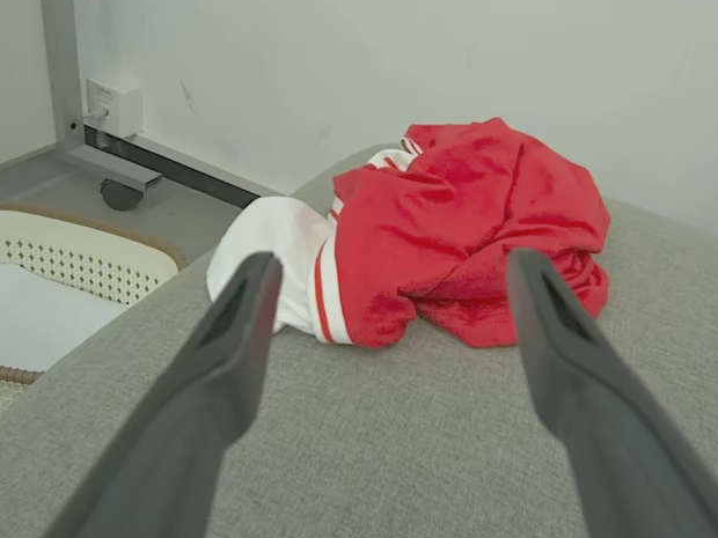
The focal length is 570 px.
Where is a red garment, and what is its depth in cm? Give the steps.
Position in the image: (459, 200)
Opposite edges: (335, 230), (606, 233)
Size in pixels = sqrt((606 - 335)^2 + (233 - 230)^2) = 271 px
Real size: about 15.7 cm
Depth = focal length * real size / size in pixels = 570 * 15.7 / 271 = 33.0 cm
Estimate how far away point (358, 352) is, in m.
0.28
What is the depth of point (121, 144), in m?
1.07
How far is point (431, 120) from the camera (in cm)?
82.5
